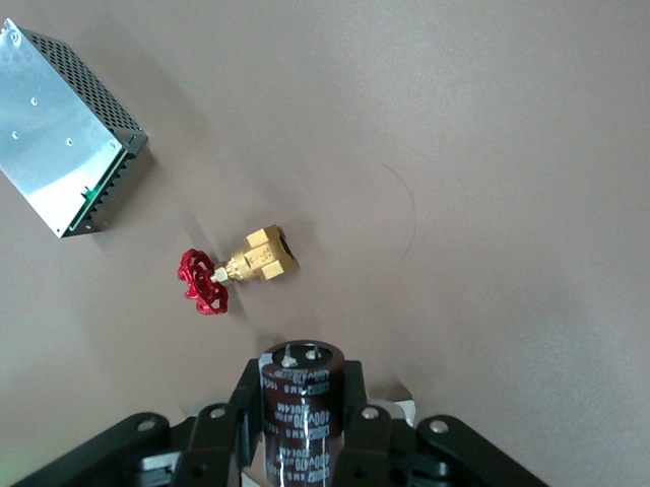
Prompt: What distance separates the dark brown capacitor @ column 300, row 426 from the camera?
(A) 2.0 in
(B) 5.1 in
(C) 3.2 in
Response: B

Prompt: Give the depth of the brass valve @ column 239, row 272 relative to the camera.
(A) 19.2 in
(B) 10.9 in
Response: B

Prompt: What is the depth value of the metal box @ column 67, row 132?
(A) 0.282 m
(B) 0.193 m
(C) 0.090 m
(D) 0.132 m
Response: A

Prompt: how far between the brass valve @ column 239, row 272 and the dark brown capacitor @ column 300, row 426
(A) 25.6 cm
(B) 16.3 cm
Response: B

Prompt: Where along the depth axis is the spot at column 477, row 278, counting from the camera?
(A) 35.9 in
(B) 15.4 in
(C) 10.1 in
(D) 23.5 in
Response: C

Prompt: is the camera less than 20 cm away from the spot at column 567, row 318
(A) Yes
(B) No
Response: B

